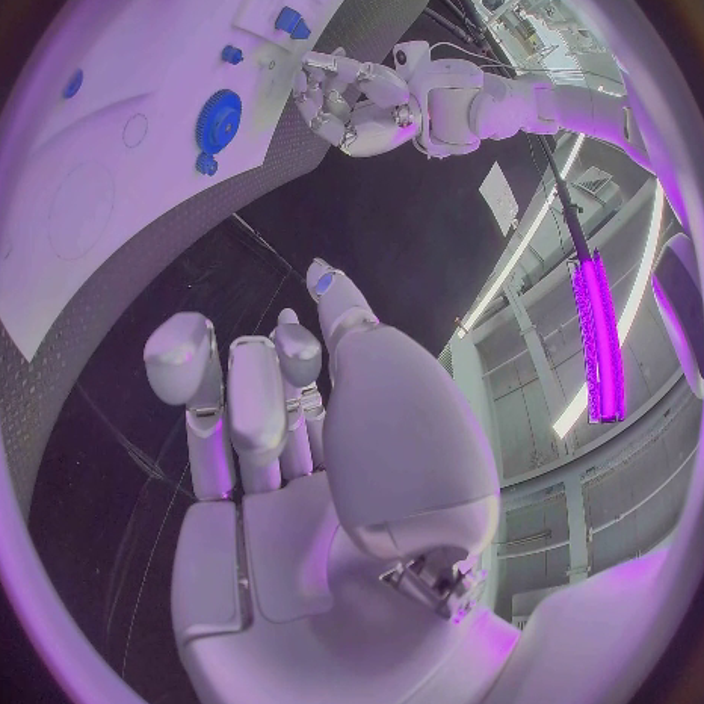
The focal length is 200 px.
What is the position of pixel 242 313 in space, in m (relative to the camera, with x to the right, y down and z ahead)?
(-0.430, -0.120, 0.729)

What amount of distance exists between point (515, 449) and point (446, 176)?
2.570 metres

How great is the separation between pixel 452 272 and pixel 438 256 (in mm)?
113

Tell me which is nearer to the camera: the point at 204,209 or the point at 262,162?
the point at 204,209

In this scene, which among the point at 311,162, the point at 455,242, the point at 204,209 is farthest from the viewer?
the point at 455,242

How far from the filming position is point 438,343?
45.34 inches

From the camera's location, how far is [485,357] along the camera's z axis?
2.773 m

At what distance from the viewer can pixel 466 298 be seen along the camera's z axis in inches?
41.53

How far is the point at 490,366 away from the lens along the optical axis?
2.665 meters

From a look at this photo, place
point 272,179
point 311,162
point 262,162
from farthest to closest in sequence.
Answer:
point 311,162 → point 272,179 → point 262,162

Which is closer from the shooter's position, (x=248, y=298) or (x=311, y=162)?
(x=311, y=162)

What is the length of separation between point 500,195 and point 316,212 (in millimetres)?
1014

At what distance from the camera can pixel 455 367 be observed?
7.332ft

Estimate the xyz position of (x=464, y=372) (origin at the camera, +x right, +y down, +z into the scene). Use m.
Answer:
(1.405, 0.208, 2.332)

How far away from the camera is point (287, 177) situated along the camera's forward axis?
17.61 inches

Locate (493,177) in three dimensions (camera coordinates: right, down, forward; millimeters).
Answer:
(768, -750, 792)

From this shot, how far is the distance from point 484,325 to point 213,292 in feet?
11.043

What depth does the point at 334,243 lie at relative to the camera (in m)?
0.909

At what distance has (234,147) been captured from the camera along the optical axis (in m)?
0.191

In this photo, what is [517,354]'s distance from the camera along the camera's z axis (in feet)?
7.529

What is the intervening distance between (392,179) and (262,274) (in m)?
0.692

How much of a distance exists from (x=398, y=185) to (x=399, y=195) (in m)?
0.042
